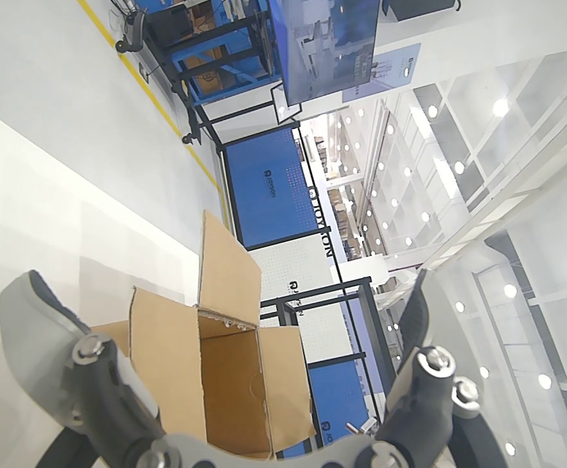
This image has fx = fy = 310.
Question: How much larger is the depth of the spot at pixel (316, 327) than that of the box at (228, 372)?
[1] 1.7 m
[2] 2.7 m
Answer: 2

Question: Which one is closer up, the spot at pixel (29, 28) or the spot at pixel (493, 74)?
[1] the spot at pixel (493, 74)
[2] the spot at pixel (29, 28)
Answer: 2

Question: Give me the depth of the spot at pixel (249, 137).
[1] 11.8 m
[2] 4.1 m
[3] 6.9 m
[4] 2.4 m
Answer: 2

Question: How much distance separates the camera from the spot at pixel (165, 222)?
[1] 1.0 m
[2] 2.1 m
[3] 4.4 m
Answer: 2

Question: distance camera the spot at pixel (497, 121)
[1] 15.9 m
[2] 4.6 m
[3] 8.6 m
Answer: 2

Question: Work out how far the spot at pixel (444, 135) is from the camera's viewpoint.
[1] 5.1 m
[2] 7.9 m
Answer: 1

